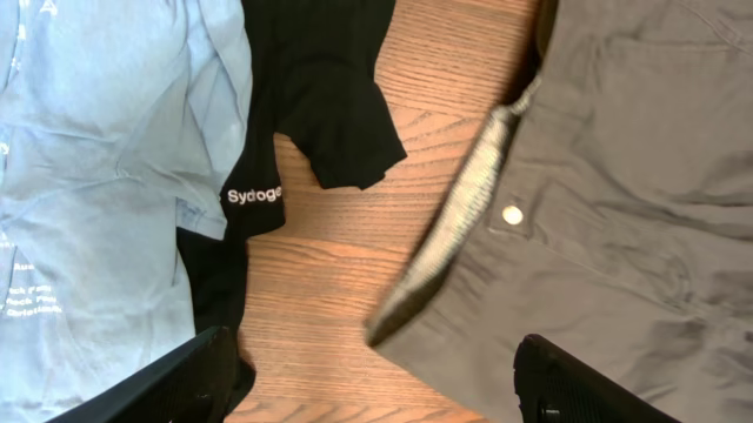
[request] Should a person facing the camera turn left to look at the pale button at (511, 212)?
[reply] yes
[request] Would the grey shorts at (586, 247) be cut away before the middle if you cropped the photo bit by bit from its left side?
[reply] no
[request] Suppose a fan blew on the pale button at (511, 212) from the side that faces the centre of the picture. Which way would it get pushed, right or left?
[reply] right
